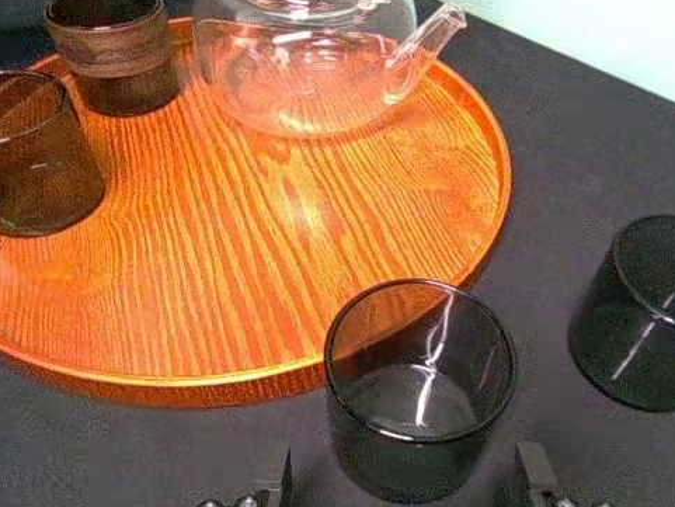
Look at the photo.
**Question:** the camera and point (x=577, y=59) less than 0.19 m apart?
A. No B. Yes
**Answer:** A. No

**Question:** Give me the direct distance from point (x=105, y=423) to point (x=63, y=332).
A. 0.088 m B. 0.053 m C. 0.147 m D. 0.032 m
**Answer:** B. 0.053 m

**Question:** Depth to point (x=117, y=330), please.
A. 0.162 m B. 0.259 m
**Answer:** B. 0.259 m

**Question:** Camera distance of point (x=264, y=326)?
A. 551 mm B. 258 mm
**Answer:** B. 258 mm

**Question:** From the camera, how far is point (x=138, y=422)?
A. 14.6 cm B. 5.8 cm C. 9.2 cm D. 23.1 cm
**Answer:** D. 23.1 cm

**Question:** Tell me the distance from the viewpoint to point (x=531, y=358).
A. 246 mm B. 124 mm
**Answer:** A. 246 mm

